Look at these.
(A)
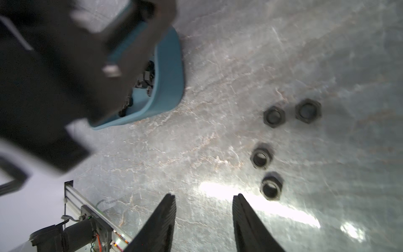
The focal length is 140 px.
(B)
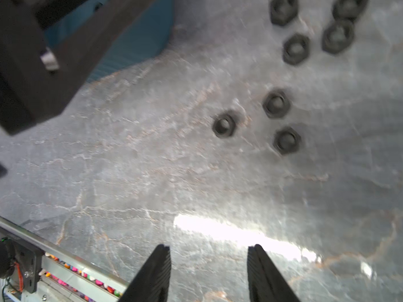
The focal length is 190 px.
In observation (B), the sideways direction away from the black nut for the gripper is left.
